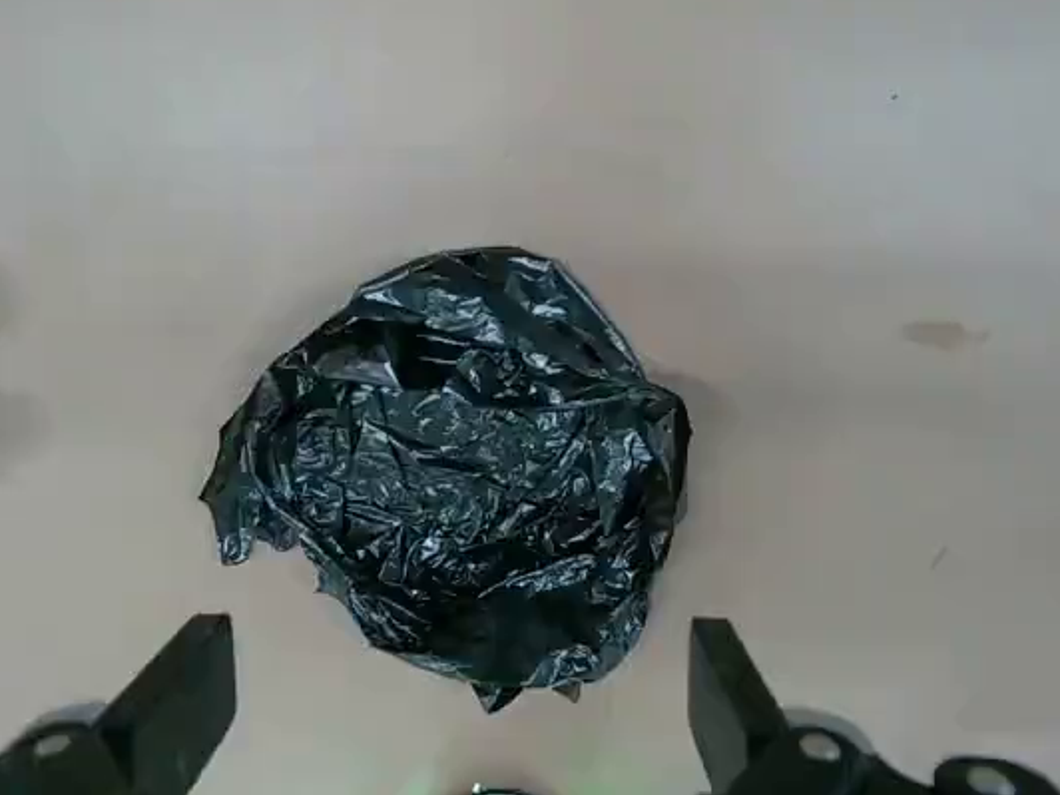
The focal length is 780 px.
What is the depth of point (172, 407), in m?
0.645
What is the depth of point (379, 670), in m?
0.705
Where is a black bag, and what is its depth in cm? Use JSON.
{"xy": [467, 449], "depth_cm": 64.0}
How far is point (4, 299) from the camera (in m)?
0.624
